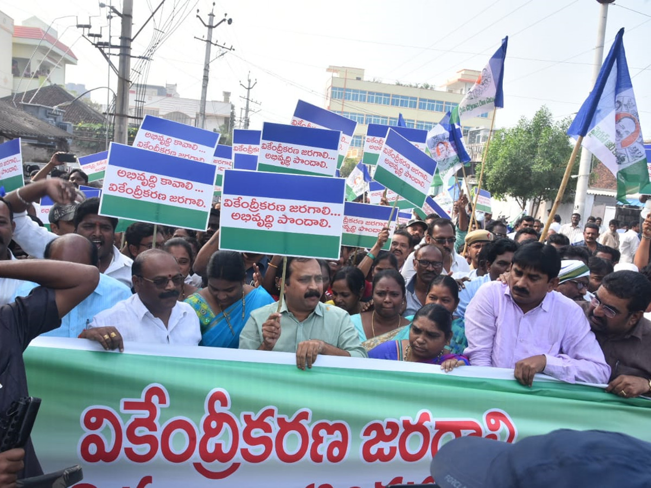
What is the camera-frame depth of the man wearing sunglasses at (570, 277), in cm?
426.2
